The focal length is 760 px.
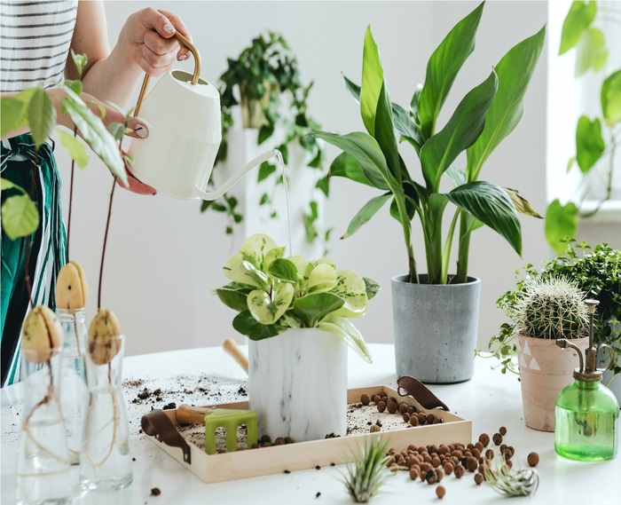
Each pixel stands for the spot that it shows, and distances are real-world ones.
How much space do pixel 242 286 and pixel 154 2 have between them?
189cm

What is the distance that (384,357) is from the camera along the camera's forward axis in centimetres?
150

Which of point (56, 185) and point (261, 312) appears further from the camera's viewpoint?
point (56, 185)

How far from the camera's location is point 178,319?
270 centimetres

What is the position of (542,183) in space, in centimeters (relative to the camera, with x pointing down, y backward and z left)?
(-23, -254, -78)

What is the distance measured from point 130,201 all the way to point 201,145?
1.66 metres

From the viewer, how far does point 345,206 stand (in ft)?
9.57

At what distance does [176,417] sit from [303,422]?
0.20 meters

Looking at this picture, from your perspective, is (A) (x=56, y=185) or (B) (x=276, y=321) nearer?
(B) (x=276, y=321)

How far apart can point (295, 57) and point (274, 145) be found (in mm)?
403

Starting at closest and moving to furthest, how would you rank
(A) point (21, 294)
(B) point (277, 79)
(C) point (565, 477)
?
(C) point (565, 477)
(A) point (21, 294)
(B) point (277, 79)

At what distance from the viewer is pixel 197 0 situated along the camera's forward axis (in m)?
2.64

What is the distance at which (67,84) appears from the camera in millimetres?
702

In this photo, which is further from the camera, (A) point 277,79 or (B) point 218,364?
(A) point 277,79

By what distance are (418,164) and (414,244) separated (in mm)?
315

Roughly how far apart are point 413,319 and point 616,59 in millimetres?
1756

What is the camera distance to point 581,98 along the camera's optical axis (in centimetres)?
264

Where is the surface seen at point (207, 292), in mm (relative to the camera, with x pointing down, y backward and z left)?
(142, -2691, 367)

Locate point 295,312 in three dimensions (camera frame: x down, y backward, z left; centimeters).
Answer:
(7, -92, 2)

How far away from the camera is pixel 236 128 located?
8.80 ft

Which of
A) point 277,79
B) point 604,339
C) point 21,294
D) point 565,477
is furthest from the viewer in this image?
point 277,79

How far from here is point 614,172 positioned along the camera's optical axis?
2660mm

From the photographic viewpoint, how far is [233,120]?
8.52ft
